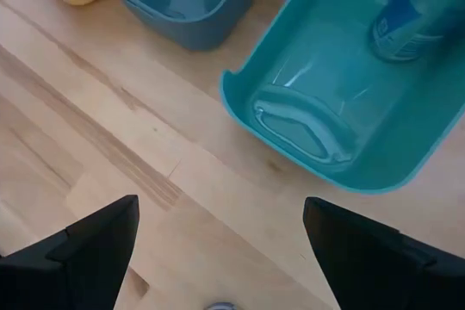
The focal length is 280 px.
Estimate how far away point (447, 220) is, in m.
0.24
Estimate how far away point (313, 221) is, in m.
0.10
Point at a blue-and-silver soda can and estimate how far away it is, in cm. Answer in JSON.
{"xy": [412, 24], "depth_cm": 21.1}
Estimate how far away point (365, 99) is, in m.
0.26
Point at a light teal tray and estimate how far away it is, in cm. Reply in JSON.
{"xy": [355, 113], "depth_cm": 25.7}
